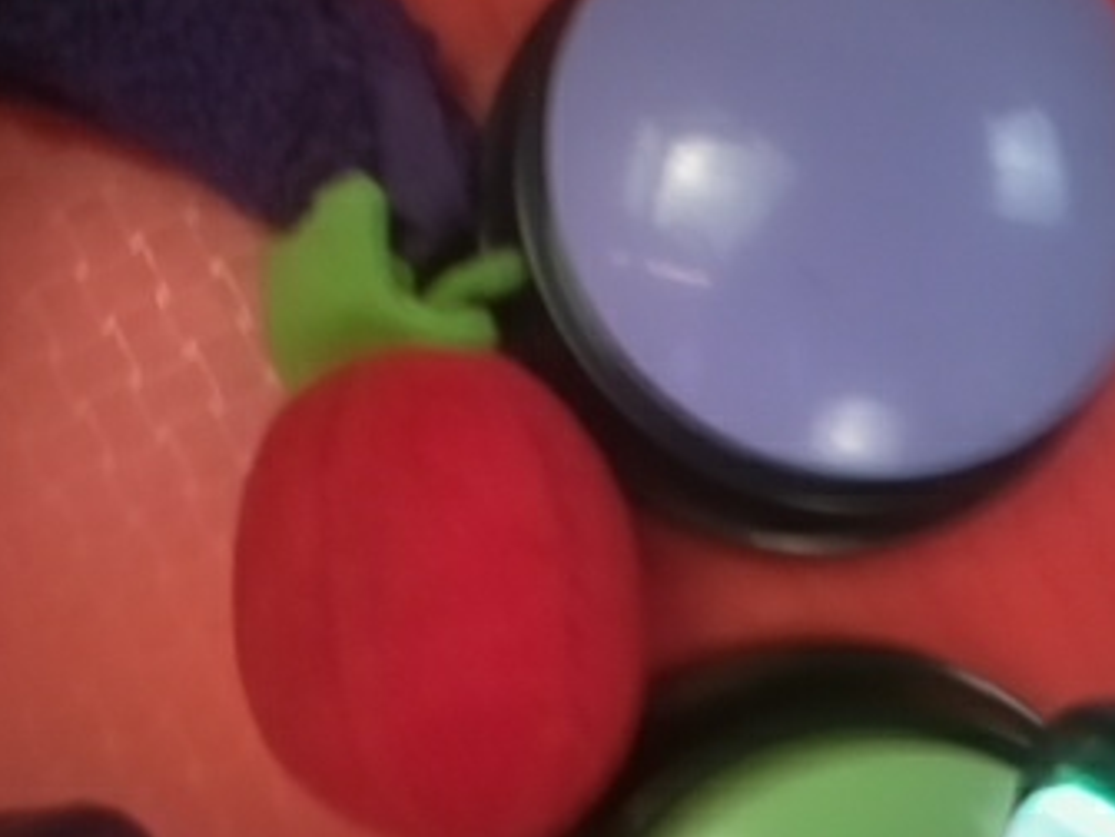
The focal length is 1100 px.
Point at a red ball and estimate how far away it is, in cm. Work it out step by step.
Position in the image: (436, 606)
Endpoints: (233, 606), (645, 606)
Size in pixels = 645 - 233 = 412 px
Actual size ≈ 4.2 cm
Depth = focal length * actual size / size in pixels = 1100 * 4.2 / 412 = 11.2 cm
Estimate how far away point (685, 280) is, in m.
0.114
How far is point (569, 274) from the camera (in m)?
0.116
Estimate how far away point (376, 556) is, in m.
0.104
